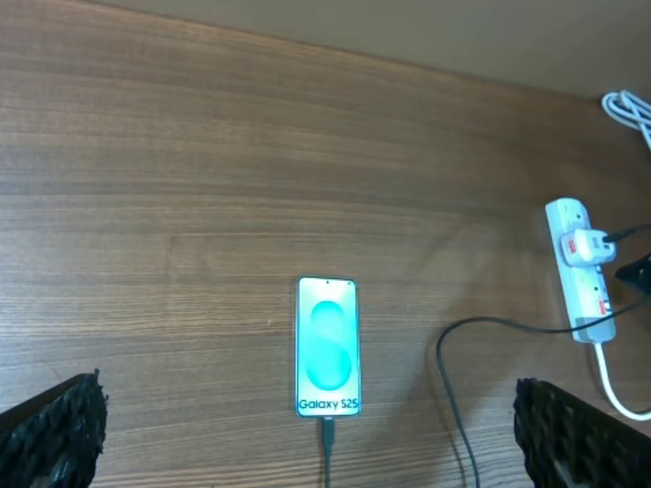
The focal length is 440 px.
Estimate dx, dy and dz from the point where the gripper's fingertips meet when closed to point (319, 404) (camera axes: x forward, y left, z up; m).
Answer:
(0.358, 0.004, -0.132)

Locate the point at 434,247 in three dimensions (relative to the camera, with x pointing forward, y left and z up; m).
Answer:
(0.570, -0.141, -0.004)

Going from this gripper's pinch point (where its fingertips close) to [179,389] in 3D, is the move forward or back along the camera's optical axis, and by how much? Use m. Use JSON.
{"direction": "forward", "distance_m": 0.319}

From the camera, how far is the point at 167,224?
1.504 feet

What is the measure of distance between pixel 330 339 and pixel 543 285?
0.332 m

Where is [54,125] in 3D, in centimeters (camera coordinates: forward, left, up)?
(44.9, 28.1, 12.3)

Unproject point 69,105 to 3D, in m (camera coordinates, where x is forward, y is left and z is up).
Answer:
(0.461, 0.272, 0.148)

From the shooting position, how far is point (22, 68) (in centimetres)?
45.5

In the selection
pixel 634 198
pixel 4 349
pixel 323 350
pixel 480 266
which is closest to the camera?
pixel 4 349

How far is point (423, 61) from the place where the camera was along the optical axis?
26.06 inches

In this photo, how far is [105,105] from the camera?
1.557 feet

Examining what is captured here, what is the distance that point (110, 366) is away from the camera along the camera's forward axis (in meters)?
0.399

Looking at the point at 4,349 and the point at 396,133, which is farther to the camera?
the point at 396,133

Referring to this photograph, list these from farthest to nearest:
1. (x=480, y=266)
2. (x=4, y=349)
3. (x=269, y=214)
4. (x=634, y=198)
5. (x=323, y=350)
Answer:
(x=634, y=198), (x=480, y=266), (x=269, y=214), (x=323, y=350), (x=4, y=349)

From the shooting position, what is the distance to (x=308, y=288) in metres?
0.484

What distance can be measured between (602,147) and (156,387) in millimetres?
790

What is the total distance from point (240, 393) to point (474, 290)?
0.321 meters

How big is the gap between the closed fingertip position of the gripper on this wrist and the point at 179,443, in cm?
36.4

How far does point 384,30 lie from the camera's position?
59.6 centimetres

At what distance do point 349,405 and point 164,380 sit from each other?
0.619 feet

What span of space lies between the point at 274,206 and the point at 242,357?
0.172 m

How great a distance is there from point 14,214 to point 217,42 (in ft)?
1.017

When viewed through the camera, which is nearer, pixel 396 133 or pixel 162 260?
pixel 162 260

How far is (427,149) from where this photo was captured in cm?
61.8

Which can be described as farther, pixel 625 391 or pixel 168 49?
pixel 625 391

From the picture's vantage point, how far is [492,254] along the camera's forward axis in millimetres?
600

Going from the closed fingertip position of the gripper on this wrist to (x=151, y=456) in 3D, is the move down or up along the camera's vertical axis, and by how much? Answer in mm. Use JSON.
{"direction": "down", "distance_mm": 157}
